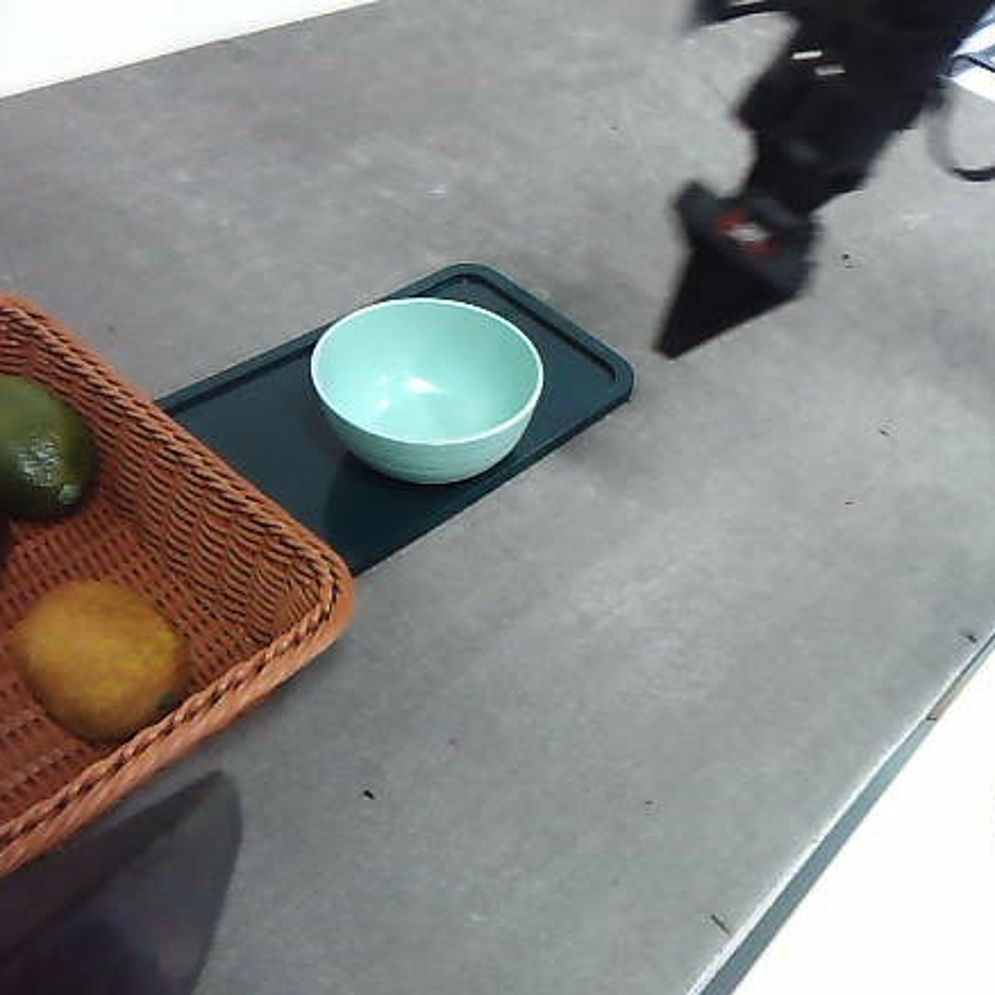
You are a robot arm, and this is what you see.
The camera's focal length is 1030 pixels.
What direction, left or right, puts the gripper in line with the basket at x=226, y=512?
Left

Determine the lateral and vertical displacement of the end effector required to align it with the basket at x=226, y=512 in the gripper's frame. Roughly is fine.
18 cm left, then 8 cm down

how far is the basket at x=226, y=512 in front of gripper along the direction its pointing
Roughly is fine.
34 cm

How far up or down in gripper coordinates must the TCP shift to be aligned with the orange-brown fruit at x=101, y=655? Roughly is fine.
11 cm down

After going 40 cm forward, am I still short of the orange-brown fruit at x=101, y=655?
No

